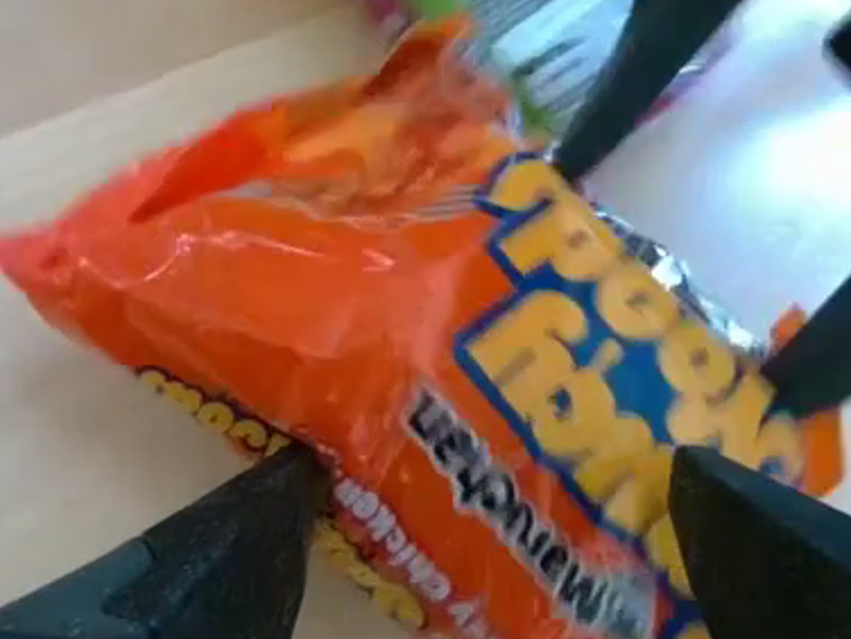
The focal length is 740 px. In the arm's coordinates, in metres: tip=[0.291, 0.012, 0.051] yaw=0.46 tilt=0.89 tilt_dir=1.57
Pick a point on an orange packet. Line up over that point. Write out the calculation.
Orange packet: at (417, 361)
Spot straight below the gripper: (490, 473)
Gap right in the picture ≈ -0.013 m
Gap up in the picture ≈ 0.014 m
Picture right, in the arm's axes = (cos(yaw), sin(yaw)) = (cos(0.46), sin(0.46)) = (0.896, 0.444)
Picture up, in the arm's axes = (-sin(yaw), cos(yaw)) = (-0.444, 0.896)
Move = gap right * picture right + gap up * picture up = -0.013 * (0.896, 0.444) + 0.014 * (-0.444, 0.896) = (-0.018, 0.007) m
New position = tip + move = (0.291, 0.012) + (-0.018, 0.007) = (0.273, 0.019) m
Distance to move = sqrt((-0.018)^2 + 0.007^2) = 0.019 m
Already lined up (within 0.02 m)? 0.019 < 0.02, so yes
